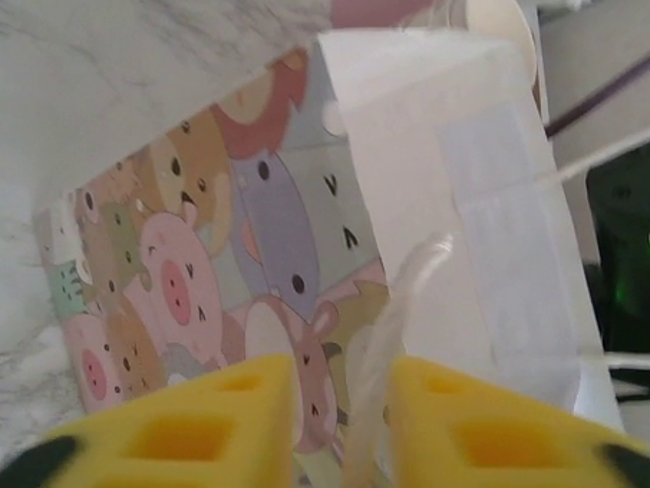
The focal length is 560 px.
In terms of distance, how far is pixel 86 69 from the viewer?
375mm

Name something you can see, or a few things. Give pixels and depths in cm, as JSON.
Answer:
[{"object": "cream-beige paper cup", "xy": [490, 7], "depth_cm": 37.9}]

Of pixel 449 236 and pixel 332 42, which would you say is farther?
pixel 449 236

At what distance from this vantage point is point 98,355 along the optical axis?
1.019 ft

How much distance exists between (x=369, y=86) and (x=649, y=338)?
17.6 cm

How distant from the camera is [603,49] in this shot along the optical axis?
2.846ft

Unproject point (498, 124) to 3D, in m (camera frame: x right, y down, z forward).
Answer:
(0.061, -0.042, 0.194)

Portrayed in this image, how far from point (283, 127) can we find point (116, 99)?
0.272 metres

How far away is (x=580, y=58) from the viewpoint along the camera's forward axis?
896 millimetres

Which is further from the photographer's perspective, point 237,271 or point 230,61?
point 230,61

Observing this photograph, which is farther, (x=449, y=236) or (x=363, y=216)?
(x=449, y=236)

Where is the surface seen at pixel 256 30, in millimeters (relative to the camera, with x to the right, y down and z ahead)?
(-60, -187, 481)

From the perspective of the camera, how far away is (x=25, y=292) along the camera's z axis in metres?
0.333

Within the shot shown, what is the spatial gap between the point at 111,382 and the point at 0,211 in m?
0.122

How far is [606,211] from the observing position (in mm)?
206

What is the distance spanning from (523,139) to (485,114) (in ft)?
0.073

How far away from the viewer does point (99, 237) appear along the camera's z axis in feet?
0.894

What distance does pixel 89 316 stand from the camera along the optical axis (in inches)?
12.16
